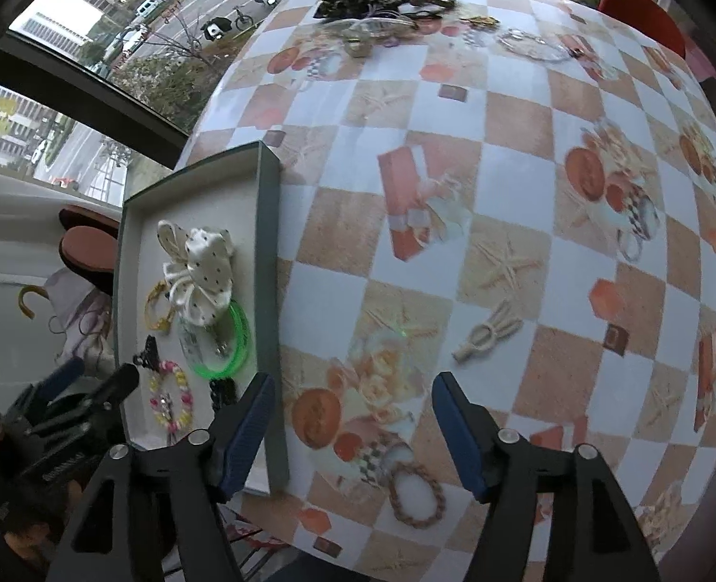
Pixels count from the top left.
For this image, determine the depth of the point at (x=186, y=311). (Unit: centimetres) Roughly 21.0 centimetres.
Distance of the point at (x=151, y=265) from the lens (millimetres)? Roughly 279 millimetres.
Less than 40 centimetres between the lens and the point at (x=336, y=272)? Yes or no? Yes.
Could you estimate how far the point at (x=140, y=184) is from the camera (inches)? Roughly 86.8 inches.
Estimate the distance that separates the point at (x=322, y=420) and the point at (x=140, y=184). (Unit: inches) Roughly 123.9 inches.
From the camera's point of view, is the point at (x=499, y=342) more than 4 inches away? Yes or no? Yes.
